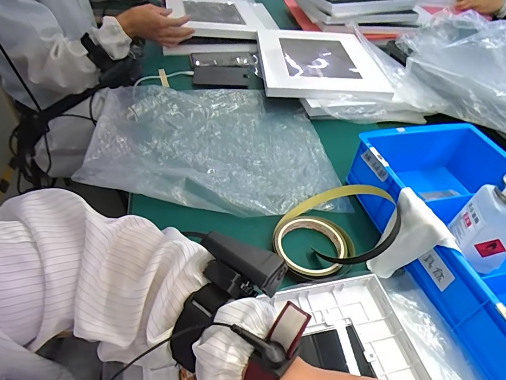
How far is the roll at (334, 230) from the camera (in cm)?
42.1
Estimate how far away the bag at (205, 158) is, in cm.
57.0
